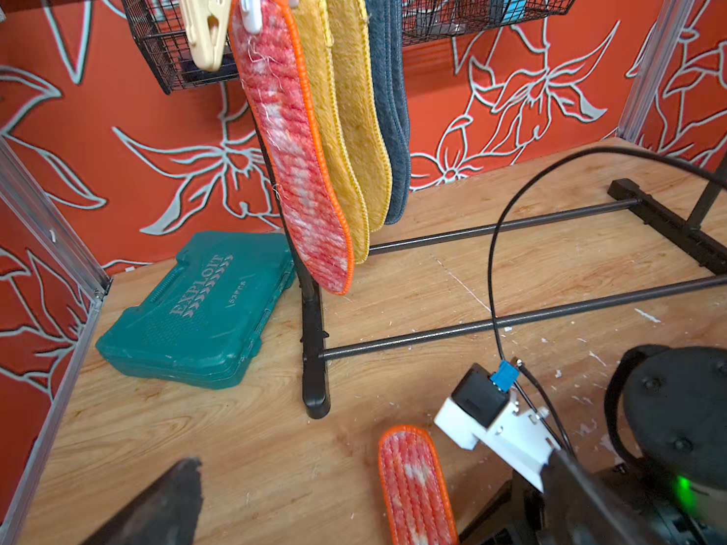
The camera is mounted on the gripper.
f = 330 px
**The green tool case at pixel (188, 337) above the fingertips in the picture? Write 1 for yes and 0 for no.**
1

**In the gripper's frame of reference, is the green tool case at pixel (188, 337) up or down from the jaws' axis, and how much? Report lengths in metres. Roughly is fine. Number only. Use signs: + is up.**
-0.14

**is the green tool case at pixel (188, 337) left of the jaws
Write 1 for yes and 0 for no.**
1

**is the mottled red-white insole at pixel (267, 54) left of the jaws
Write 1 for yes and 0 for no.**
1

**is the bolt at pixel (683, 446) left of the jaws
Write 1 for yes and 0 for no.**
0

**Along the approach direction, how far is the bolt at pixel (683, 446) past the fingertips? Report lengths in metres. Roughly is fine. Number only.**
0.03

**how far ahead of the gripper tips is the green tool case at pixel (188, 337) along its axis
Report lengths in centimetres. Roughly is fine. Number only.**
27

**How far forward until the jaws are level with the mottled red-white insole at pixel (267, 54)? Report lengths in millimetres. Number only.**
160

